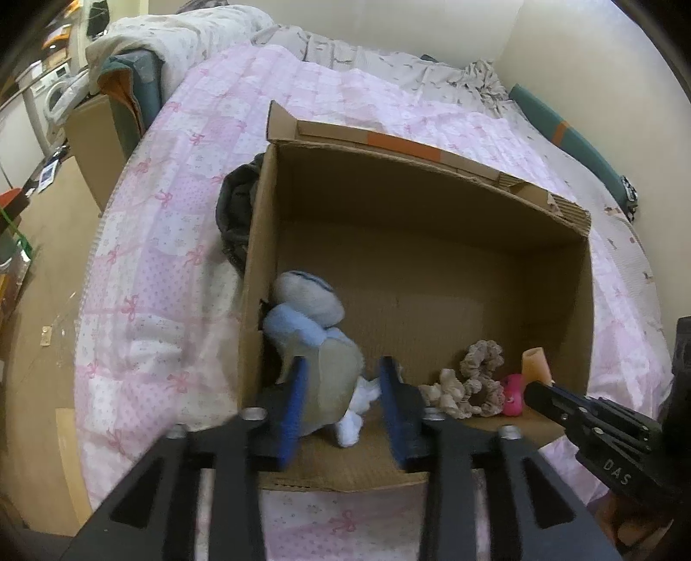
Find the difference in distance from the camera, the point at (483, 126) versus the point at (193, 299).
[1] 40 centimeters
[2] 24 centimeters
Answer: [1]
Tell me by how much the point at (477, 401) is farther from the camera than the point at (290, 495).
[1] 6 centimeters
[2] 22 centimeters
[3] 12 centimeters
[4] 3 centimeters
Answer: [1]
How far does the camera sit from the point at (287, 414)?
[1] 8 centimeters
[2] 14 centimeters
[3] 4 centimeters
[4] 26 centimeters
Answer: [1]
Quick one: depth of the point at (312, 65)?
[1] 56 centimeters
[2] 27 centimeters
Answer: [1]
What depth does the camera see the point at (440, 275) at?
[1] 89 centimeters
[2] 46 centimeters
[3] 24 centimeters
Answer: [3]
